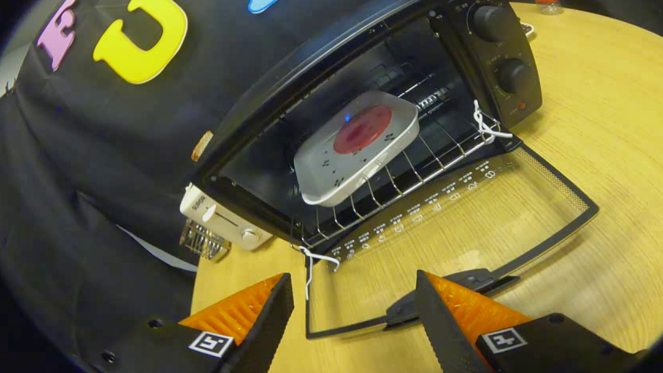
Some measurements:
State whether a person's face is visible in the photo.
No, there is no person's face in view.

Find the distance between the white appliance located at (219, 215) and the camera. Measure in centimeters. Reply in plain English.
Close to 33.6 cm.

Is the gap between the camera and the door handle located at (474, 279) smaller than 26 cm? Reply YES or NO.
YES.

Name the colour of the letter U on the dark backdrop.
Yellow

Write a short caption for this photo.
Gripper facing an open toaster oven

